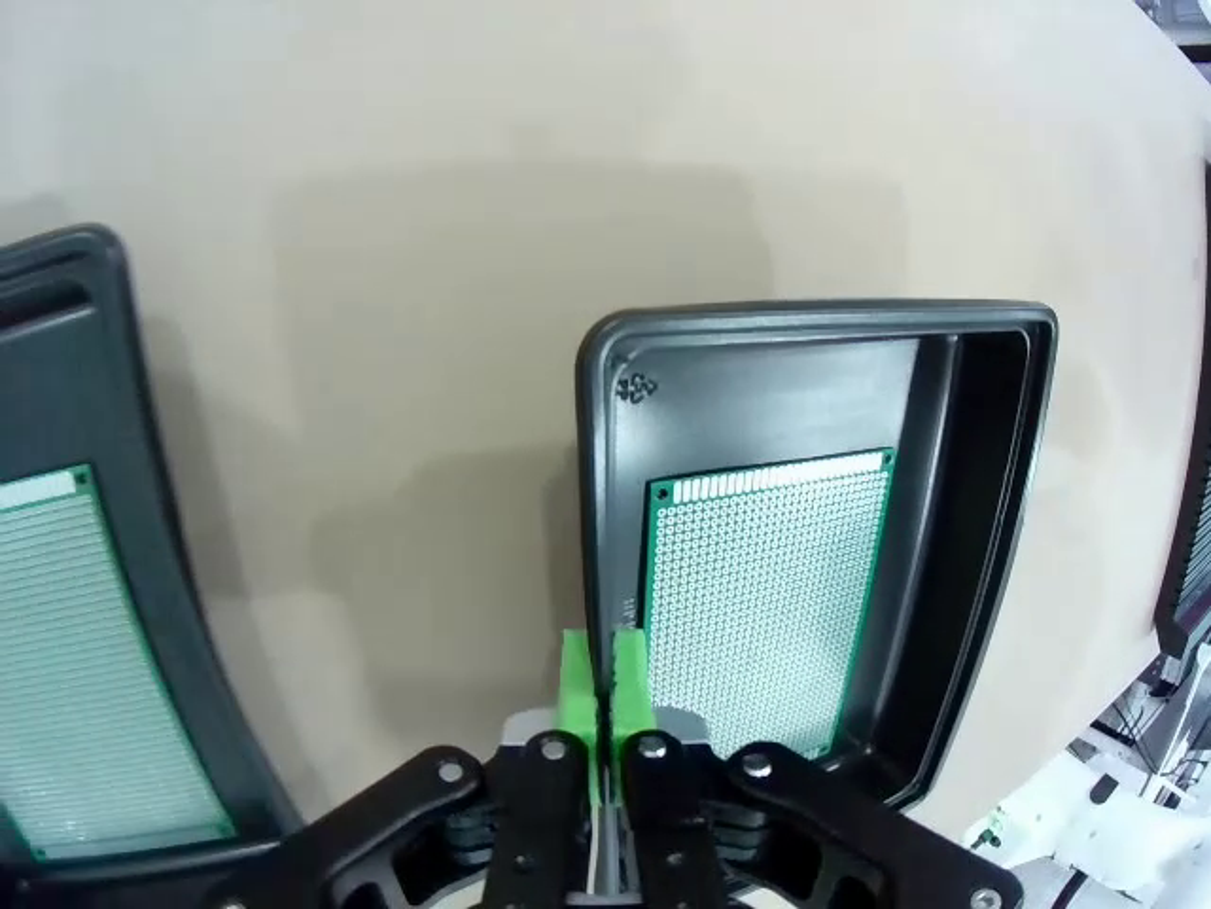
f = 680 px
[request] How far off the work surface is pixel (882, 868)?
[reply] about 0.133 metres
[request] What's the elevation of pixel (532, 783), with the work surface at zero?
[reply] about 0.090 metres
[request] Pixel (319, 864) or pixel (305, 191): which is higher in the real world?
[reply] pixel (319, 864)
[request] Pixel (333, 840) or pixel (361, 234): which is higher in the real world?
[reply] pixel (333, 840)
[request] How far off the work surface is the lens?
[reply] about 0.169 metres
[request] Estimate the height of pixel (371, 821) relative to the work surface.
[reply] about 0.092 metres
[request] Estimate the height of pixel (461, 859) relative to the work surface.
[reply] about 0.091 metres
